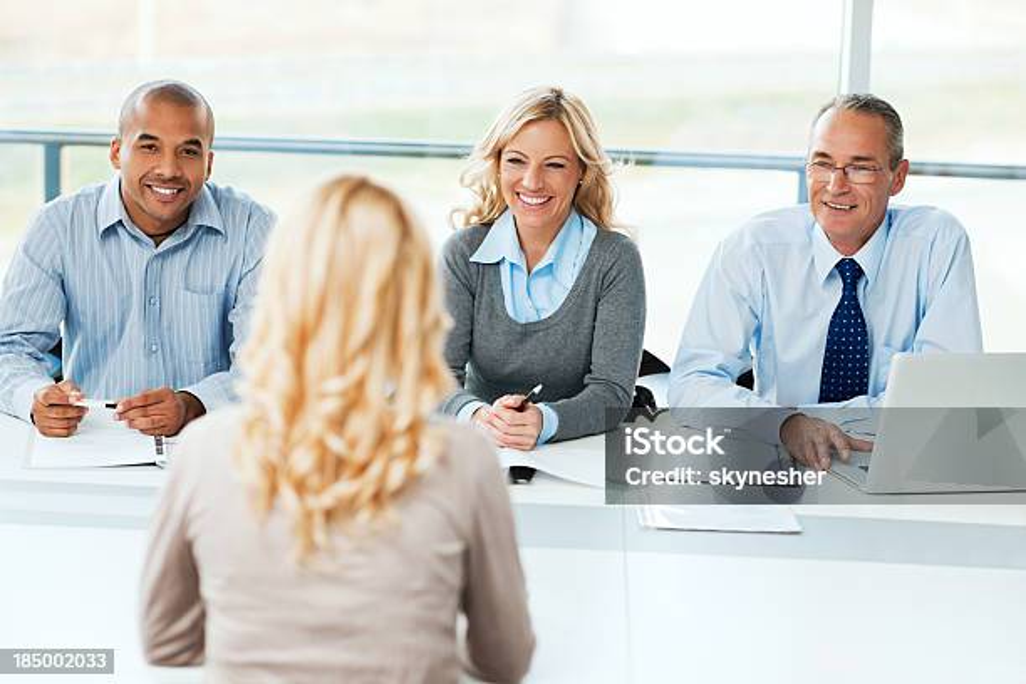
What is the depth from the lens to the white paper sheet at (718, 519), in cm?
416.1
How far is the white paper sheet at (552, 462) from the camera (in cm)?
432.9
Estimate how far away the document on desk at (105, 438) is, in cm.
431.1
